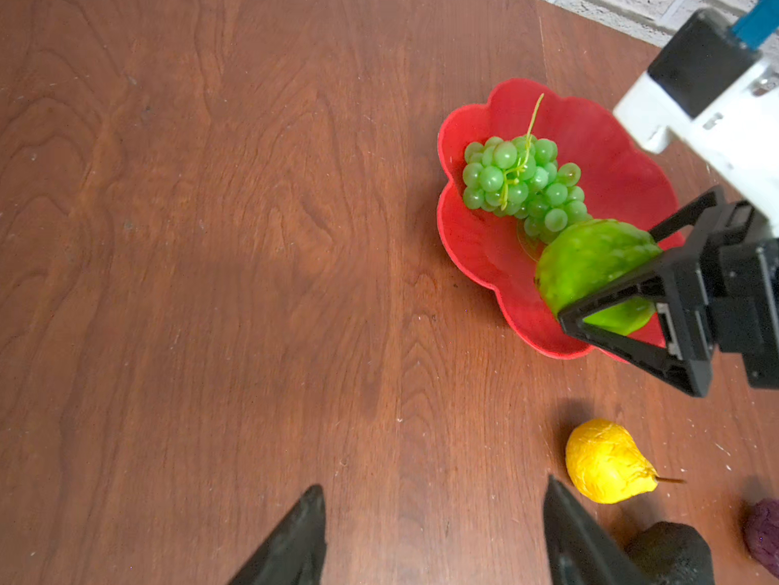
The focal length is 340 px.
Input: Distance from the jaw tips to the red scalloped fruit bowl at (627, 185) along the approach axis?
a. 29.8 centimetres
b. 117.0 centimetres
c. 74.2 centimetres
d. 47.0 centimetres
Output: a
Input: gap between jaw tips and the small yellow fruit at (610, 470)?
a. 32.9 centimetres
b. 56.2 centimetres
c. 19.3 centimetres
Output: c
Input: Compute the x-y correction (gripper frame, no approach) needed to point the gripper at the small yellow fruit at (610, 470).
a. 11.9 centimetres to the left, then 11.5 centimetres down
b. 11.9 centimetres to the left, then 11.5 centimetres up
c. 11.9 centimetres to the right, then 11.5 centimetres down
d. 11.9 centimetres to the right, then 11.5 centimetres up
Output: c
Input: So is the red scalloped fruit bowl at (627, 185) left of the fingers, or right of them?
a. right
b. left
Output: a
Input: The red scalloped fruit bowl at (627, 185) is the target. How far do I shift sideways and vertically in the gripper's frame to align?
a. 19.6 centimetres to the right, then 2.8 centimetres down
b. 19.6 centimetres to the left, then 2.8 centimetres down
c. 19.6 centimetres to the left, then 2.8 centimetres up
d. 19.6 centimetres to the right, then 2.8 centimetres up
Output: d
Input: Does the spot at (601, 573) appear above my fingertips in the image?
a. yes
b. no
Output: b
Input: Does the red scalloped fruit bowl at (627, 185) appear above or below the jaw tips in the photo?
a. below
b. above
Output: b
